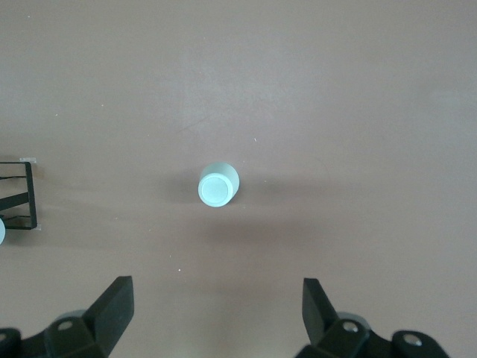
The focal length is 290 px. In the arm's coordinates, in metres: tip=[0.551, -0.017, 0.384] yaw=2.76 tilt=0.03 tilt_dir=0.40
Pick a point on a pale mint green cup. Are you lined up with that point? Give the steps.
Pale mint green cup: pixel (218, 186)
Going straight down, the gripper lands at: (235, 189)
Error right in the picture: about -0.027 m
Error up in the picture: about 0.009 m
Picture right, in the arm's axes = (cos(yaw), sin(yaw)) = (cos(2.76), sin(2.76)) = (-0.928, 0.372)
Picture up, in the arm's axes = (-sin(yaw), cos(yaw)) = (-0.372, -0.928)
Move = error right * picture right + error up * picture up = -0.027 * (-0.928, 0.372) + 0.009 * (-0.372, -0.928) = (0.022, -0.018) m
Goal = tip + move = (0.551, -0.017) + (0.022, -0.018) = (0.573, -0.035) m
Distance to move = sqrt(0.022^2 + (-0.018)^2) = 0.028 m
Lined up (within 0.02 m)? 0.028 >= 0.02, so no
